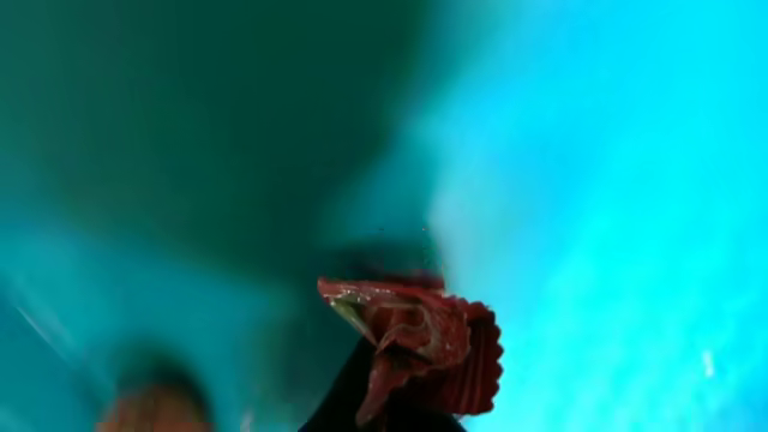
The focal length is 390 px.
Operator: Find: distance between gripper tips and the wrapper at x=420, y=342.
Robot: around 19 mm
